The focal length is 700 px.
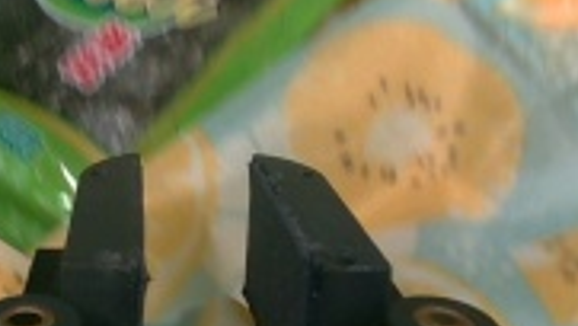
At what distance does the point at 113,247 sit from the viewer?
0.230ft

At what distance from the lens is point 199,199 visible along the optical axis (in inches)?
4.11

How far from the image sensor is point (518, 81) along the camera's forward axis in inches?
5.64

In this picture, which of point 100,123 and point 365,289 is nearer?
point 365,289

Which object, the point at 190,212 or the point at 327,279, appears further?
the point at 190,212

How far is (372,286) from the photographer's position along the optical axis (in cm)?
7.1

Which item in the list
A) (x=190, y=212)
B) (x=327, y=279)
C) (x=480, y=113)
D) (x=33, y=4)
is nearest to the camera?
(x=327, y=279)

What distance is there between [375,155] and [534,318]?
0.038 metres

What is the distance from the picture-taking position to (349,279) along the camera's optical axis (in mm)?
70

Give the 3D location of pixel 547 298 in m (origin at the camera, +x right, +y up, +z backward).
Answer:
(0.039, -0.021, -0.120)

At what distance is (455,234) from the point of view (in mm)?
129

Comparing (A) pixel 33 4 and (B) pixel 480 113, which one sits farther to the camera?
(A) pixel 33 4

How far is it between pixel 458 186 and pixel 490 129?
0.044ft

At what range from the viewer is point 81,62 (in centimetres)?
15.7

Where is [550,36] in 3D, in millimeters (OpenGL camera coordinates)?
(48, 24, -146)

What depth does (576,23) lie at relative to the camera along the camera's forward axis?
0.488ft

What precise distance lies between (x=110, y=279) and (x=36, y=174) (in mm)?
80

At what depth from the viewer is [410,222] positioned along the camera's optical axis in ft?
0.430

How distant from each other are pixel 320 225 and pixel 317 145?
0.174 feet

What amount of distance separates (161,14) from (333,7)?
0.135 feet

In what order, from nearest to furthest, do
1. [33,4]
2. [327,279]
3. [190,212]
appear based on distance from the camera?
1. [327,279]
2. [190,212]
3. [33,4]

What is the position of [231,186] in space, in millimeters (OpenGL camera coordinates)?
(-9, -4, -107)
